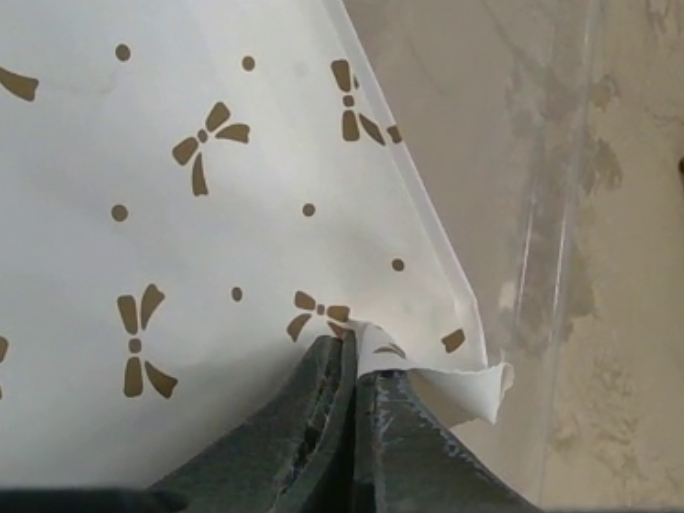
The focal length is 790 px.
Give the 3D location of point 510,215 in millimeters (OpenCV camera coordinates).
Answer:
(93, -23, 429)

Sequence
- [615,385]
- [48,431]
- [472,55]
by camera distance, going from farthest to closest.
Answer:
[615,385]
[472,55]
[48,431]

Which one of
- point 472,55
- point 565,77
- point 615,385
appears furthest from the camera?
point 615,385

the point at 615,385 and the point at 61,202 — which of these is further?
the point at 615,385

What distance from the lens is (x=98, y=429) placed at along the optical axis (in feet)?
0.480

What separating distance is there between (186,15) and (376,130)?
4.3cm

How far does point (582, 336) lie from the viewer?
0.479m

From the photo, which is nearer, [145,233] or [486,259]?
[145,233]

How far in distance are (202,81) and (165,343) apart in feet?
0.165

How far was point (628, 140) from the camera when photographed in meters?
0.500

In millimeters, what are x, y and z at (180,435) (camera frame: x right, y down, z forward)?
(-29, 33, 149)

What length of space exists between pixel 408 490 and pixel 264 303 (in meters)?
0.076

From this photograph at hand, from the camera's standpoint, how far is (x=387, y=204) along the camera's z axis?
15.2 cm

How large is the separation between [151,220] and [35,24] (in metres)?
0.041

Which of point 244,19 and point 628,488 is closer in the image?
point 244,19

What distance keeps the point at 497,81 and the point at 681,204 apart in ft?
0.696

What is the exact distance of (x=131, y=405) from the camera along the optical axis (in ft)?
0.486

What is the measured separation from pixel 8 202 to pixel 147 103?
3.0 centimetres

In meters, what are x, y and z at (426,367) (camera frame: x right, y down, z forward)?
(0.015, 0.019, 0.138)

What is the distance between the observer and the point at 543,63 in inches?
17.29

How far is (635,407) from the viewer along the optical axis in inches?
20.62

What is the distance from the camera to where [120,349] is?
0.148 m

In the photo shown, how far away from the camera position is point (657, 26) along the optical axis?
0.513 meters
